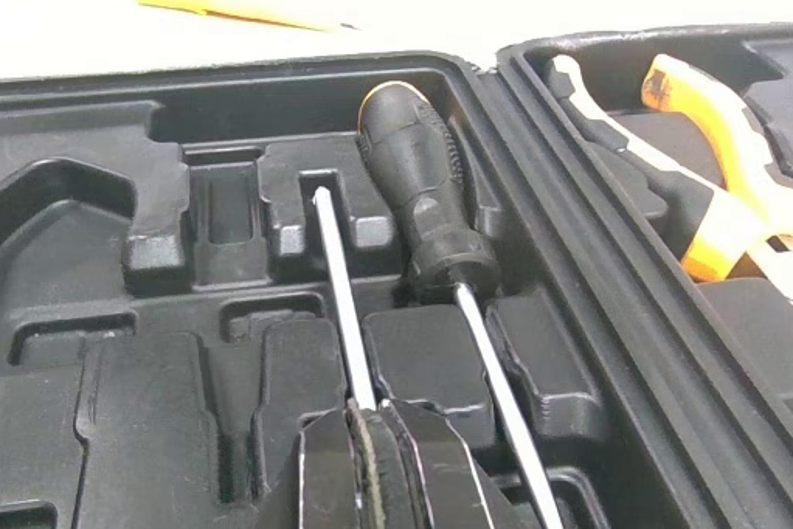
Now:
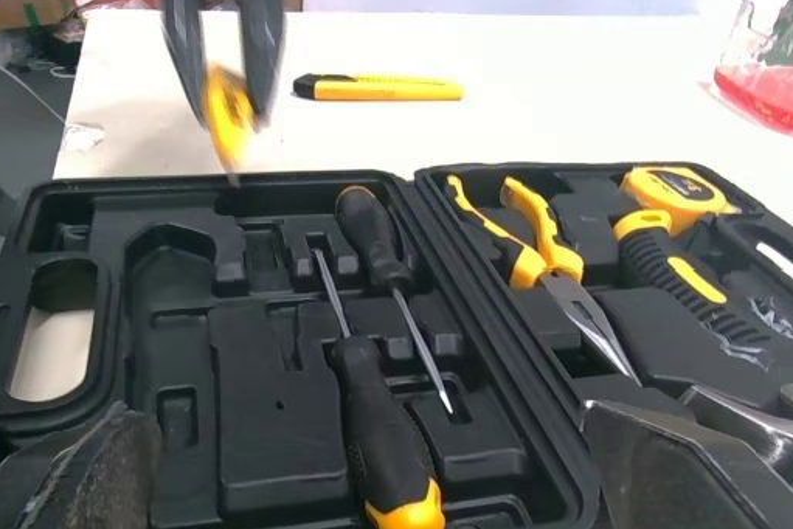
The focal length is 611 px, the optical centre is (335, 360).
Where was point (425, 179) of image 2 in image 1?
[516, 63]
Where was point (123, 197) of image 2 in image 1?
[2, 115]
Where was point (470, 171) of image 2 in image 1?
[595, 45]
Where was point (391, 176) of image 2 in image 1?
[456, 60]
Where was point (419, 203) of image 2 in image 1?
[506, 110]
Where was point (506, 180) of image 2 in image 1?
[657, 60]
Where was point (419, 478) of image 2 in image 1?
out of view
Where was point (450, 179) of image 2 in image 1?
[560, 61]
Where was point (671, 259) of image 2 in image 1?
out of view
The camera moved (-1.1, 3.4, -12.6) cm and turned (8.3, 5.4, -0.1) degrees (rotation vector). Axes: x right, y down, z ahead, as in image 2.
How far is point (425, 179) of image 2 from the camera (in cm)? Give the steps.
In image 1: (516, 63)
Lens distortion: small
Corrected for the turn = (516, 63) rotated by (-8.3, -5.4, 0.1) degrees = (447, 171)
Parallax in x = 447 - 425 = 22 px
Pixels from centre = 447 - 335 = 112 px
Depth = (focal length * move right - pixels from centre * move ahead) / parallax = (611 * (-1.1) - 112 * (-12.6)) / 22 = (-672.1 - (-1411.2)) / 22 = 739.1 / 22 = 33.6 cm
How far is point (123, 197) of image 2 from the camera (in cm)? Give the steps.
In image 1: (2, 115)
Lens distortion: small
Corrected for the turn = (2, 115) rotated by (-8.3, -5.4, 0.1) degrees = (-58, 201)
Parallax in x = -58 - 123 = -181 px
Pixels from centre = -58 - 335 = -393 px
Depth = (focal length * move right - pixels from centre * move ahead) / parallax = (611 * (-1.1) - (-393) * (-12.6)) / (-181) = (-672.1 - 4951.8) / (-181) = -5623.9 / (-181) = 31.1 cm
